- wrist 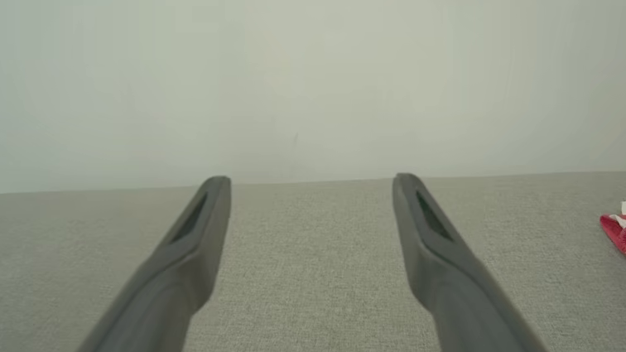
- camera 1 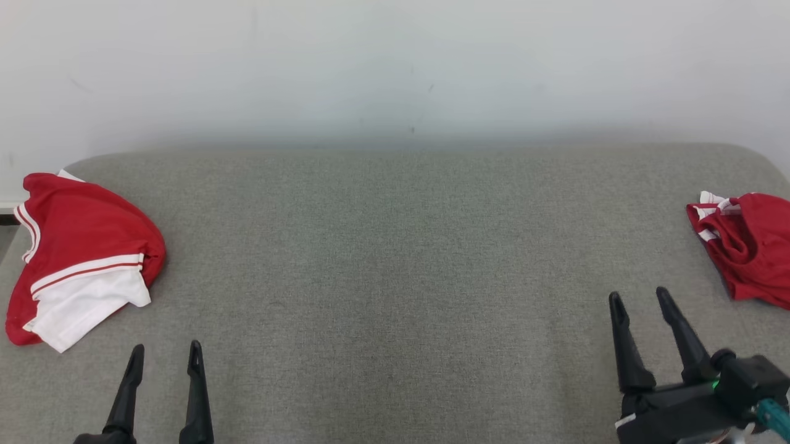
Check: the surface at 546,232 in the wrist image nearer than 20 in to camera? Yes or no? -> Yes.
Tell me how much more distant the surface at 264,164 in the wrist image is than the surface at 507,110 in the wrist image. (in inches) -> 4.3
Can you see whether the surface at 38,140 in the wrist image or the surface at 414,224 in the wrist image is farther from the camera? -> surface at 38,140 in the wrist image
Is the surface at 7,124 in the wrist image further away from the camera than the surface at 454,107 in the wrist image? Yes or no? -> Yes.
